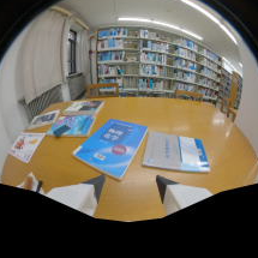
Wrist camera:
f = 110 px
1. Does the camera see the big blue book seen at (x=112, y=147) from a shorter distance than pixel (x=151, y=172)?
Nope.
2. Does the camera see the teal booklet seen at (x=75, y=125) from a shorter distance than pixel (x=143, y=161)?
Nope.
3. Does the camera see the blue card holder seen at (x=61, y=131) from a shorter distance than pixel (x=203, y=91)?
Yep.
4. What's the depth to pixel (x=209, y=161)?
Approx. 31.7 cm.
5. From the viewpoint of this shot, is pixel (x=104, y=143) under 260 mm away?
Nope.
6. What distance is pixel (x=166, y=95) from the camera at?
Approx. 271.3 cm.
